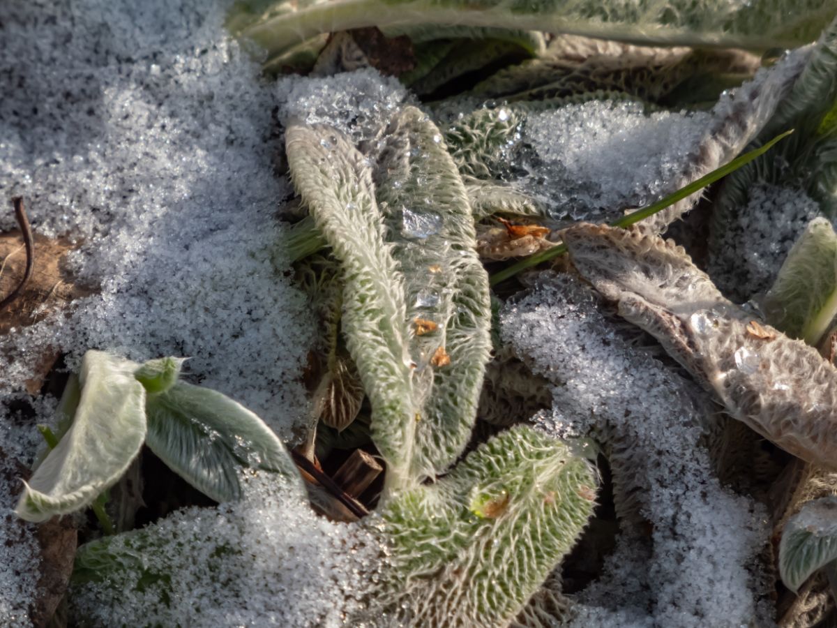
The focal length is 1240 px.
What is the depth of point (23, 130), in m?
0.192
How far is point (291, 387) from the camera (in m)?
0.181
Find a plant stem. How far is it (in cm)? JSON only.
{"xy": [646, 209], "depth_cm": 19.0}
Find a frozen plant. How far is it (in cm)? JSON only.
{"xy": [153, 421], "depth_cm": 16.7}
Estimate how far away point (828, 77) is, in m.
0.197
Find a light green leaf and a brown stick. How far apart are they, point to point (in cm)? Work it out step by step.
Light green leaf: at (404, 285), depth ~ 17.6 cm
Brown stick: at (330, 485), depth ~ 17.8 cm
Difference across the image ~ 3.0 cm
Depth difference = 17.8 - 17.6 = 0.2 cm
Distance = sqrt(difference across the image**2 + depth difference**2) = sqrt(3.0**2 + 0.2**2) = 3.0 cm
